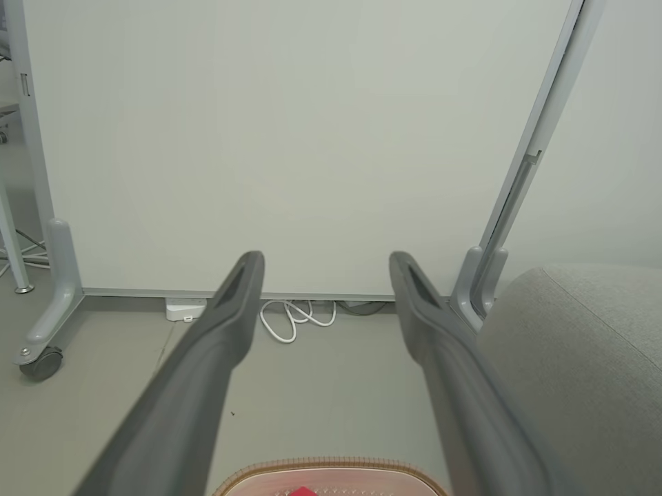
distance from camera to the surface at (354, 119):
66.2cm
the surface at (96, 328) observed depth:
75.6cm
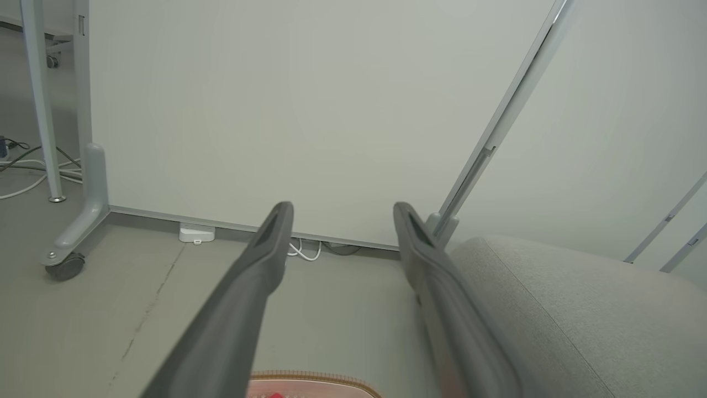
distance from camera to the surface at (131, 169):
65.0cm
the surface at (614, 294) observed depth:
51.3cm
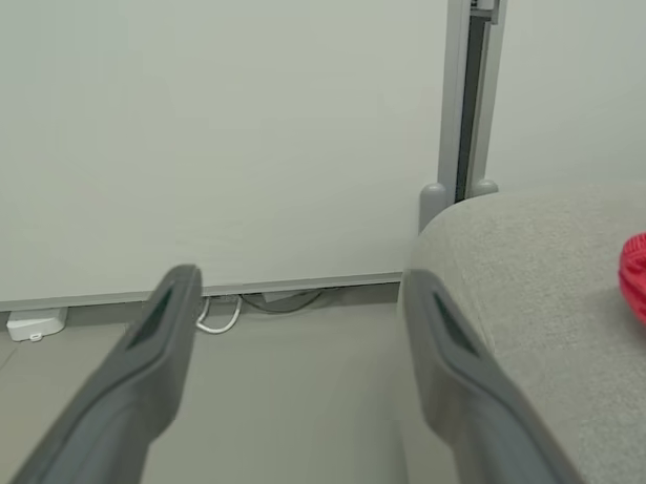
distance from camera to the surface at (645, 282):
29.7cm
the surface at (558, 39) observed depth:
70.1cm
